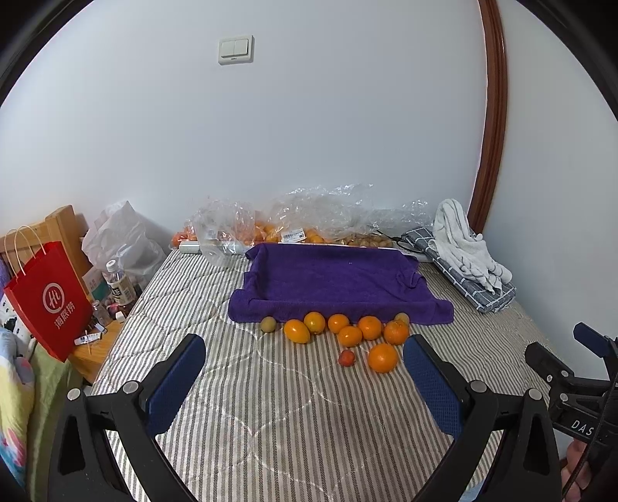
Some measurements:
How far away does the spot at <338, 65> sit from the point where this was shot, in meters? 0.44 m
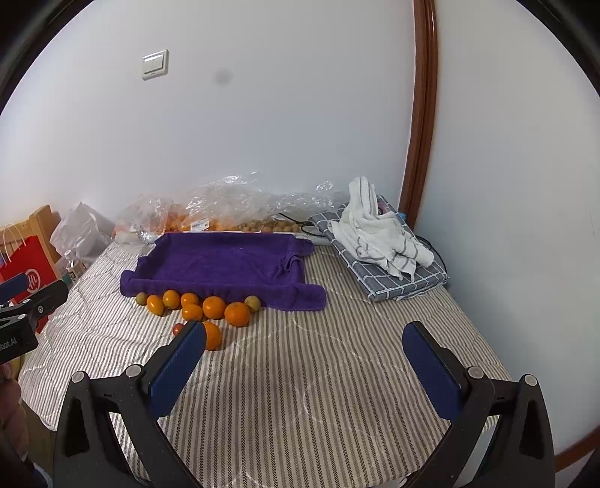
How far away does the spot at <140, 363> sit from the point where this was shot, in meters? 0.25 m
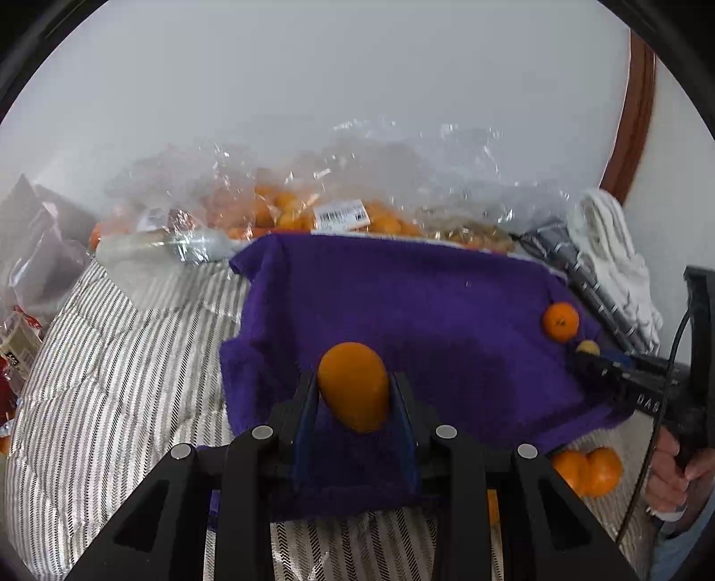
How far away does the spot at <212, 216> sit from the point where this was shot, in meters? 0.23 m
